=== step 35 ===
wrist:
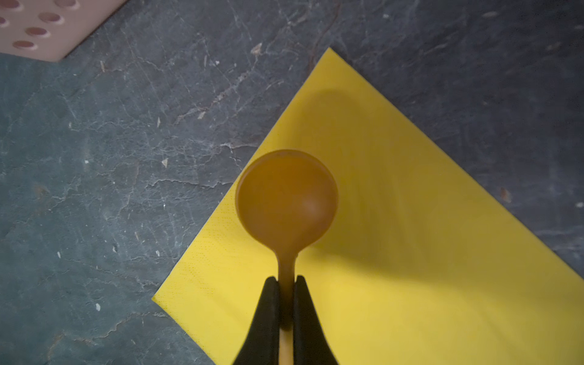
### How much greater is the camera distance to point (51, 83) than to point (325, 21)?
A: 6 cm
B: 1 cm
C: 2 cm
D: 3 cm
A: 6 cm

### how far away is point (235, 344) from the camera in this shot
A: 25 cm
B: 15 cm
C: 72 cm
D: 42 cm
B: 15 cm

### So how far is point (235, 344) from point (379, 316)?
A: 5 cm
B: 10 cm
B: 10 cm

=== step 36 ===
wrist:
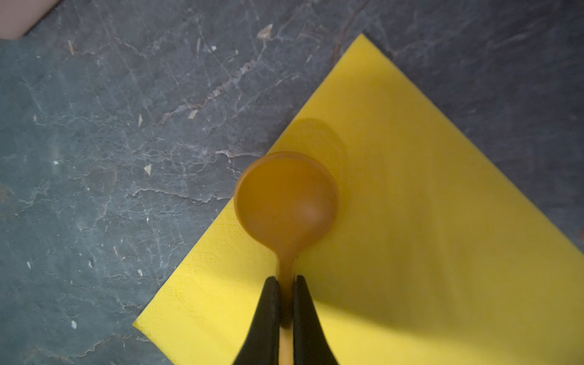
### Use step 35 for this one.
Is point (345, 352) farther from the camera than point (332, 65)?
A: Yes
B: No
A: Yes

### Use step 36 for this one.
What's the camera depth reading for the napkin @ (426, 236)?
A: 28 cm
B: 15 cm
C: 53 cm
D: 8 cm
D: 8 cm

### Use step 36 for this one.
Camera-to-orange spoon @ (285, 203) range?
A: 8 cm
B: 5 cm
A: 8 cm

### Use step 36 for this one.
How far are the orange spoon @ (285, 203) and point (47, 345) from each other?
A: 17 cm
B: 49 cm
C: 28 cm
C: 28 cm

